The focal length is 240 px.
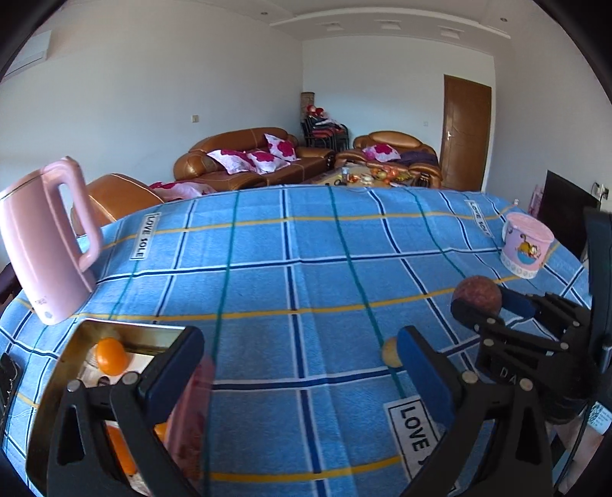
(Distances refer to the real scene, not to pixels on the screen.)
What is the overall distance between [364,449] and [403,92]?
4405 mm

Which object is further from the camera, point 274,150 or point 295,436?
point 274,150

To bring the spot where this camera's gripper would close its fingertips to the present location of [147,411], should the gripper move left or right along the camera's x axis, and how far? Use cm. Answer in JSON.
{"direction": "left", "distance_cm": 4.9}

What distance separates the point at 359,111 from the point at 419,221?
408.3 cm

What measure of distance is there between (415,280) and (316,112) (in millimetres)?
4087

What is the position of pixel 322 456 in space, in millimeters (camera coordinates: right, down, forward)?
(16, 132, 118)

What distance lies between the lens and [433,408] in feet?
0.20

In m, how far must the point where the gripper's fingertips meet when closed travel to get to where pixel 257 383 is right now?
0.08

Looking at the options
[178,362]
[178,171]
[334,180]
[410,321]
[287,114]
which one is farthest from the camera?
[287,114]

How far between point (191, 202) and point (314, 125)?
12.385 ft

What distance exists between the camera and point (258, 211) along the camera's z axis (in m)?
0.35

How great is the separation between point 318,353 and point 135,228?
35.6cm

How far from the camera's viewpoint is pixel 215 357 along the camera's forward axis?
0.19 metres

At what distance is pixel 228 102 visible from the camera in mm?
2389

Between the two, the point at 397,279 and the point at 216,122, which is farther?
the point at 216,122

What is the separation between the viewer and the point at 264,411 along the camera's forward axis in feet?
0.49

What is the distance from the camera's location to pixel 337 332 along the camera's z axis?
0.21 metres

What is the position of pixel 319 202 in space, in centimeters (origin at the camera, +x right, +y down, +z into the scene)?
(3.2, -9.4, 36.2)

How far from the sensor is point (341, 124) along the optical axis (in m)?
3.64

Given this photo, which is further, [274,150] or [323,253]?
[274,150]

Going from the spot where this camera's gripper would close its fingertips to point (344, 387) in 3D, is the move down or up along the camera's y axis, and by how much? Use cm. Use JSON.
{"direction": "down", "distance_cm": 6.5}

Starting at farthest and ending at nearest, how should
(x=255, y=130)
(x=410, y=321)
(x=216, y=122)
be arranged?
1. (x=255, y=130)
2. (x=216, y=122)
3. (x=410, y=321)

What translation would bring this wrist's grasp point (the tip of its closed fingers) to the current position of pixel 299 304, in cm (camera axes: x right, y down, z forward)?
(0.0, 1.1, 11.2)

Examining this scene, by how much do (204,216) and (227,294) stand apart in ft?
0.52

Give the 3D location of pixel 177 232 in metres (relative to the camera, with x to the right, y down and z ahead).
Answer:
(-0.188, -0.045, 0.326)

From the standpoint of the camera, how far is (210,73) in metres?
1.97

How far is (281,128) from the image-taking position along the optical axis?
134.11 inches
